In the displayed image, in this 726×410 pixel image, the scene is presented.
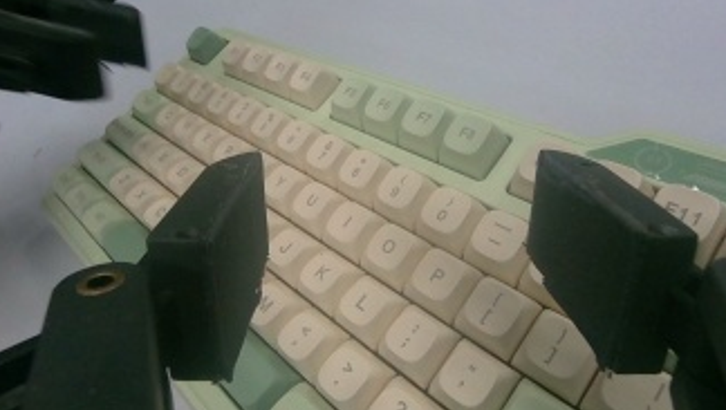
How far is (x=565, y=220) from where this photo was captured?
89mm

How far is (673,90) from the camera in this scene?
0.192 meters

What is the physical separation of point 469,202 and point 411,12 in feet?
0.578

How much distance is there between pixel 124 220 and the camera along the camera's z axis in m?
0.212

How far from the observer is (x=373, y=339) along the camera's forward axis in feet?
0.463

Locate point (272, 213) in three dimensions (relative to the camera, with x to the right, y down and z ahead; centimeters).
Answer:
(-3.4, 0.3, 18.4)

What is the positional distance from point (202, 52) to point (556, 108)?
186 mm

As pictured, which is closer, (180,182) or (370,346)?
(370,346)

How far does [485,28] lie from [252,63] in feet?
0.401

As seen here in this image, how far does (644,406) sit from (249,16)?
1.084 feet

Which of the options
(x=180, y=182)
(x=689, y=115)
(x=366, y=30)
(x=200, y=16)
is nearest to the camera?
(x=689, y=115)

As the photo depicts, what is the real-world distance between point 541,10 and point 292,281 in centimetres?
19.0

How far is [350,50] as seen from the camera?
281 mm

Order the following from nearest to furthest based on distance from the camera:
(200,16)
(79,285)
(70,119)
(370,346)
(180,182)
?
(79,285) → (370,346) → (180,182) → (70,119) → (200,16)

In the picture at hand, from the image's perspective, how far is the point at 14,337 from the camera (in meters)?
0.233

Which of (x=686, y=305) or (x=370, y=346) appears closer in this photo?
(x=686, y=305)

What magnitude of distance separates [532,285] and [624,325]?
58 mm

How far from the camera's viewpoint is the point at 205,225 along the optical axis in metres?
0.063

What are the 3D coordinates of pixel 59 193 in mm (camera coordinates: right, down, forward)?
(-150, -6, 240)

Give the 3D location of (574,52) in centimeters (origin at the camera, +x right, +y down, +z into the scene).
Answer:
(9.8, -7.0, 22.1)

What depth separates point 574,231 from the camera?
0.282ft

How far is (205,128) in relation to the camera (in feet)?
0.737

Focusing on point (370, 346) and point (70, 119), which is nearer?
point (370, 346)
